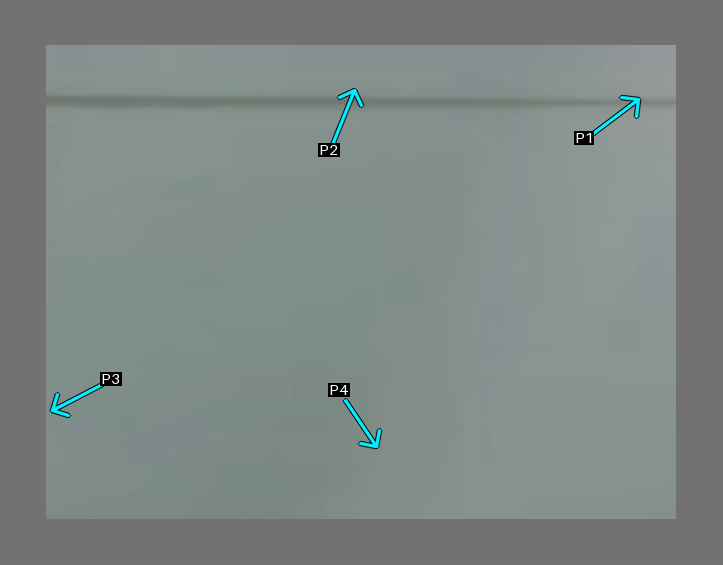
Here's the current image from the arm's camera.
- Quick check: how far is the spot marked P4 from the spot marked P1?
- 20.7 cm
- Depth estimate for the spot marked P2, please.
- 50.0 cm
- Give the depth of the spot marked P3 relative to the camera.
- 54.0 cm
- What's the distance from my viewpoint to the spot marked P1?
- 59.4 cm
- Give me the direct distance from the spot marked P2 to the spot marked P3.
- 16.2 cm
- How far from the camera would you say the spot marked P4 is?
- 69.2 cm
